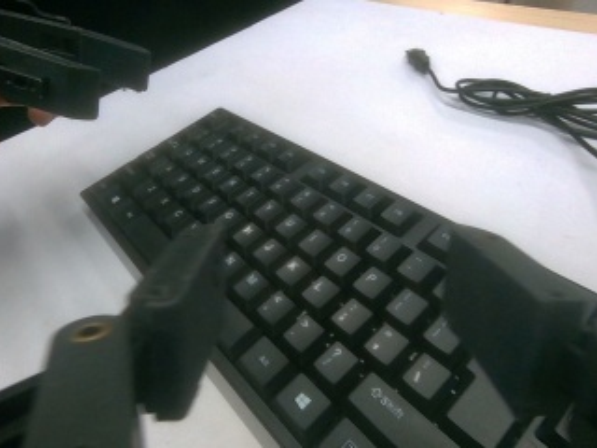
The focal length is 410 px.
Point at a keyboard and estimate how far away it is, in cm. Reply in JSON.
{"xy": [340, 359], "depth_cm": 16.0}
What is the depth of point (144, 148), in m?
0.343
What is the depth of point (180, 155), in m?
0.286
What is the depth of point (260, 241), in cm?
21.5
